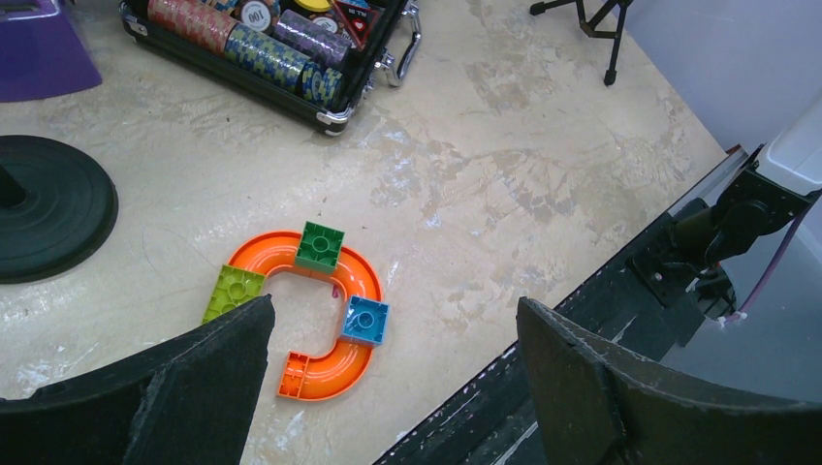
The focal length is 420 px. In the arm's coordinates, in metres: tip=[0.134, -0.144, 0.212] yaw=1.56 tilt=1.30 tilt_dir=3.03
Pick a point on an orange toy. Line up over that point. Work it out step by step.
Orange toy: pixel (318, 377)
Where the gripper would land: (315, 371)
Offset right in the image ≈ 0.002 m
Offset up in the image ≈ -0.004 m
Image right, in the arm's axes = (cos(yaw), sin(yaw)) = (cos(1.56), sin(1.56)) = (0.011, 1.000)
Image up, in the arm's axes = (-sin(yaw), cos(yaw)) = (-1.000, 0.011)
Move = offset right × image right + offset up × image up = 0.002 × (0.011, 1.000) + (-0.004) × (-1.000, 0.011) = (0.004, 0.002) m
Target = tip + move = (0.134, -0.144) + (0.004, 0.002) = (0.138, -0.142) m
Distance to move = √(0.004² + 0.002²) = 0.004 m
Lined up to begin with (within 0.02 m)? 0.004 < 0.02, so yes
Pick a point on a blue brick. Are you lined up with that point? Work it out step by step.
Blue brick: pixel (363, 319)
Where the gripper would land: (315, 371)
Offset right in the image ≈ 0.032 m
Offset up in the image ≈ 0.039 m
Image right, in the arm's axes = (cos(yaw), sin(yaw)) = (cos(1.56), sin(1.56)) = (0.011, 1.000)
Image up, in the arm's axes = (-sin(yaw), cos(yaw)) = (-1.000, 0.011)
Move = offset right × image right + offset up × image up = 0.032 × (0.011, 1.000) + 0.039 × (-1.000, 0.011) = (-0.039, 0.032) m
Target = tip + move = (0.134, -0.144) + (-0.039, 0.032) = (0.095, -0.112) m
Distance to move = √((-0.039)² + 0.032²) = 0.050 m
Lined up (within 0.02 m)? 0.050 ≥ 0.02, so no
